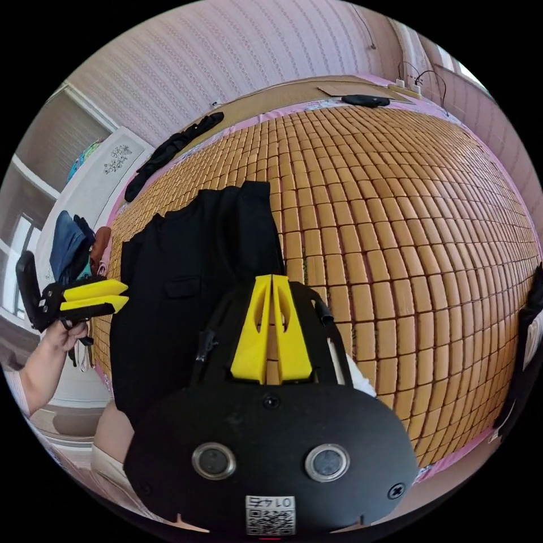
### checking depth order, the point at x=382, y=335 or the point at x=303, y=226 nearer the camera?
point at x=382, y=335

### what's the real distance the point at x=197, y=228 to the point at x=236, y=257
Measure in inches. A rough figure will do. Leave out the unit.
6

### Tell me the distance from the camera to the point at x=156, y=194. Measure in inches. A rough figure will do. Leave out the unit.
20

